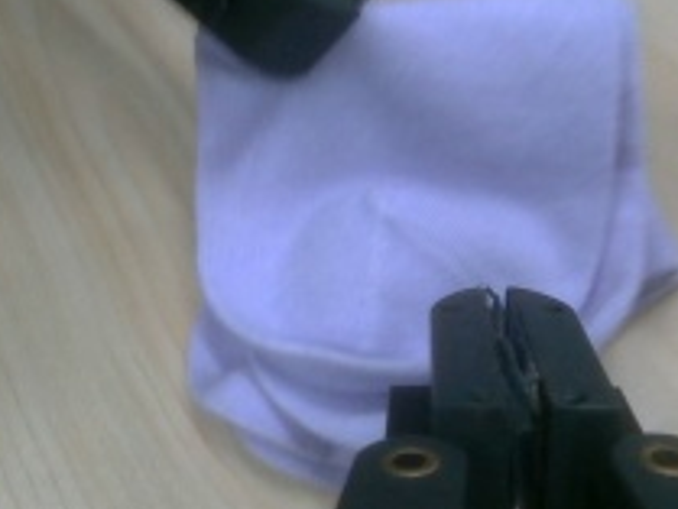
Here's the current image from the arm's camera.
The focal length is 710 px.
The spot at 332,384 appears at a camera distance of 12.1cm.
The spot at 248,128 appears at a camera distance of 14.2cm.
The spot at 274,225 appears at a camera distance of 13.7cm.
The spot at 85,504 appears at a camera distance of 14.0cm.
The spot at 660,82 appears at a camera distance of 17.0cm.
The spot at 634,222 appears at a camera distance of 12.8cm.
